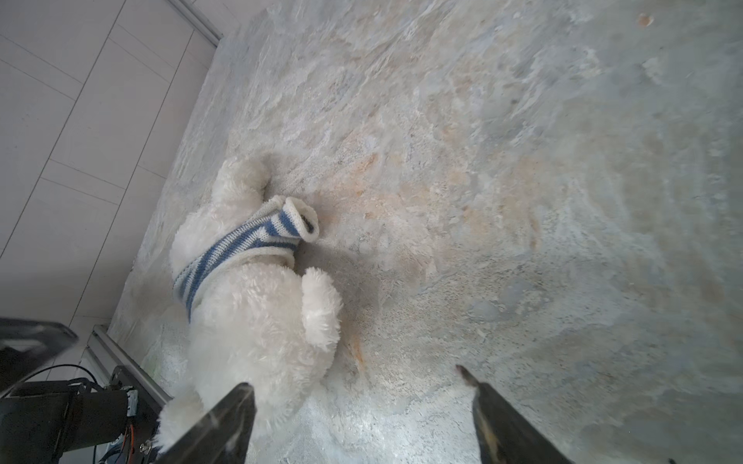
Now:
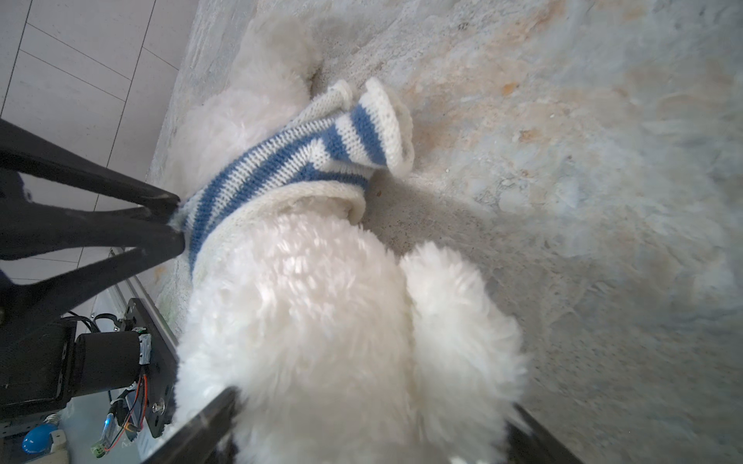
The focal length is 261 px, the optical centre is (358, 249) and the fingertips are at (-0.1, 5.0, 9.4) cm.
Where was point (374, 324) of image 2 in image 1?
[286, 302]
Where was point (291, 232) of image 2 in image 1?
[248, 271]
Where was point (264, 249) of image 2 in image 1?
[235, 279]
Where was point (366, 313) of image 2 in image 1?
[281, 298]
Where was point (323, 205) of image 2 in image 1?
[267, 259]
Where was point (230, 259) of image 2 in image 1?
[217, 287]
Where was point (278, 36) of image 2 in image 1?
[241, 170]
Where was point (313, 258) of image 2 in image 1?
[259, 280]
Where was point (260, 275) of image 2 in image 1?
[234, 289]
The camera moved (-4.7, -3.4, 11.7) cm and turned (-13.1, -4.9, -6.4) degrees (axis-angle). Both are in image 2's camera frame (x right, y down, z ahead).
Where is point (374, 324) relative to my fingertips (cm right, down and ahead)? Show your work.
In image 1: (286, 302)
Lens distortion: small
Without the rotation = (286, 302) rotated by (13.1, 4.9, 6.4) degrees = (309, 234)
Shift in y = 234 - 324 = -90 px
Pixels from centre = 234 - 249 = -15 px
Depth = (focal length · move down - pixels from centre · move ahead) / shift = (261 · (-3.4) - (-15) · 11.7) / (-90) = (-887.4 - (-175.5)) / (-90) = -711.9 / (-90) = 7.9 cm
Right of the camera ≈ 0.5 cm
Down from the camera ≈ 2.1 cm
From the fingertips = (right, down, depth) - fingertips = (0.5, 2.1, 7.9) - (-0.1, 5.0, 9.4) = (0.6, -2.9, -1.5) cm
Between the fingers? no
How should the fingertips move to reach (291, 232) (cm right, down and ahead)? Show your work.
In image 1: (248, 271)
Lens distortion: small, but non-square pixels can throw off triangulation
Estimated depth ≈ 10.0 cm
Right of the camera = (x - centre x) · depth / focal length = (291 - 358) · 10.0 / 261 = -2.6 cm
Down from the camera = (y - centre y) · depth / focal length = (232 - 249) · 10.0 / 261 = -0.7 cm
From the fingertips = (right, down, depth) - fingertips = (-2.6, -0.7, 10.0) - (-0.1, 5.0, 9.4) = (-2.5, -5.7, 0.6) cm
Between the fingers? no
